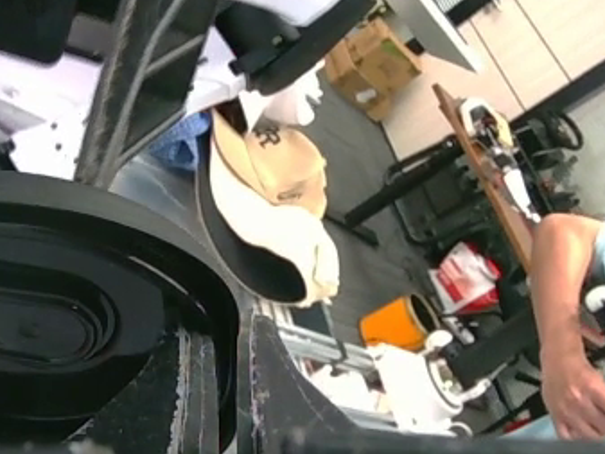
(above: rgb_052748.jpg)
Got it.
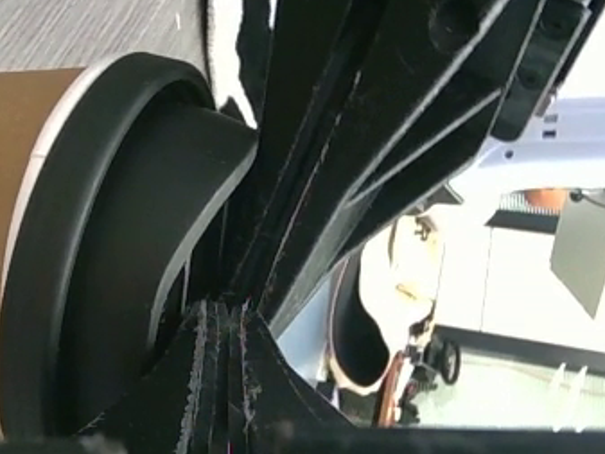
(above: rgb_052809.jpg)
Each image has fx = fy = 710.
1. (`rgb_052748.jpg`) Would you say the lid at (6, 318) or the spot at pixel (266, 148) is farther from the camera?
spot at pixel (266, 148)
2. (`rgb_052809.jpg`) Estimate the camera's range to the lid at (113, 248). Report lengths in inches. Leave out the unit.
4.4
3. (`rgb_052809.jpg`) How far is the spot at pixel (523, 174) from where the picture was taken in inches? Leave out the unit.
18.4
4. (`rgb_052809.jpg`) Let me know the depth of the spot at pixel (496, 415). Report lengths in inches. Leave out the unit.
171.9
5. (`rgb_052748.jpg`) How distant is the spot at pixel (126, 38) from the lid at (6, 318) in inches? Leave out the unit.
2.6
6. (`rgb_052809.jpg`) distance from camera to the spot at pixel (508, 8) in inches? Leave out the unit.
5.5
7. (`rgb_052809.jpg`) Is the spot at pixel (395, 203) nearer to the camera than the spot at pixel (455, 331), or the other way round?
spot at pixel (395, 203)
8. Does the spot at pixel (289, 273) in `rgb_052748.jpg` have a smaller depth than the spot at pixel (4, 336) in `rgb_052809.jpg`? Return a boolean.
False
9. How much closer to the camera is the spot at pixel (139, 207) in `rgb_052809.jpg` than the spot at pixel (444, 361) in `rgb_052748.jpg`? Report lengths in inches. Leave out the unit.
39.5
